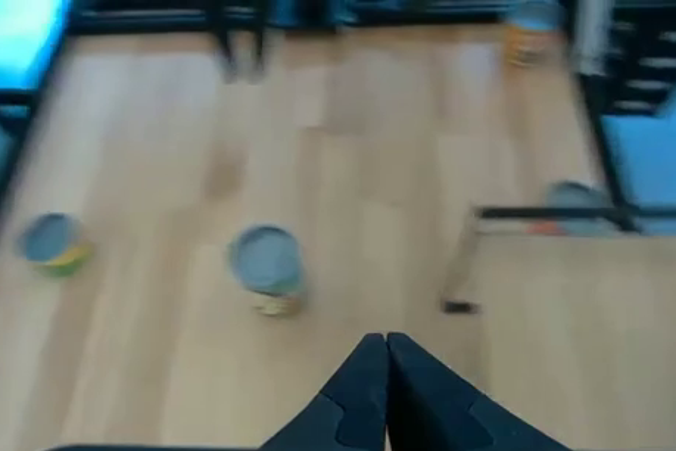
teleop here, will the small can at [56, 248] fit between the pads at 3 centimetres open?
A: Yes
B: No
B: No
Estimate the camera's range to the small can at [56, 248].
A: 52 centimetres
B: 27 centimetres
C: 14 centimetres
A: 52 centimetres
